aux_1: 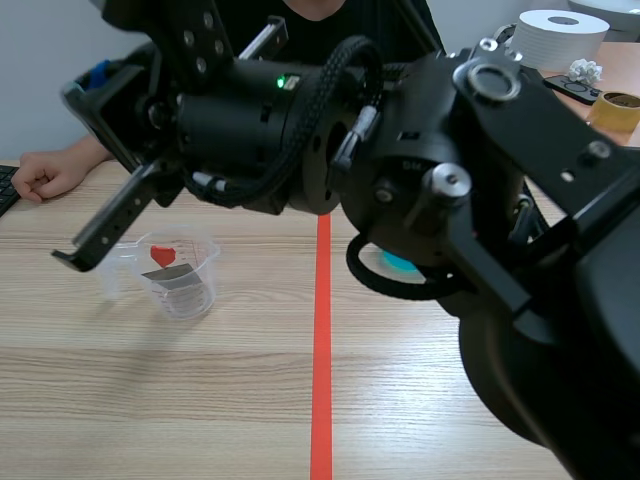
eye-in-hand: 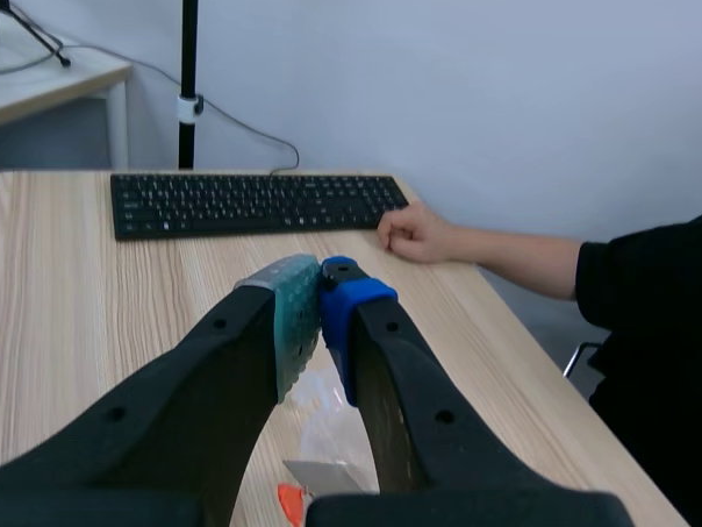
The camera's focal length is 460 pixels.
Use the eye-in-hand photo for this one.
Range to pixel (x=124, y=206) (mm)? Maybe 544 millimeters.
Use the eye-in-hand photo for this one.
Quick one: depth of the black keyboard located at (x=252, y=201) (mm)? Close to 613 millimeters.
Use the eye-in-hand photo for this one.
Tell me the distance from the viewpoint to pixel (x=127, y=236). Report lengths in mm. About 519 millimeters from the camera.
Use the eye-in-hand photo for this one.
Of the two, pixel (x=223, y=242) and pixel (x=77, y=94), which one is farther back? Pixel (x=77, y=94).
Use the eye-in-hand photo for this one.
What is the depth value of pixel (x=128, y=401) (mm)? Close to 68 millimeters.
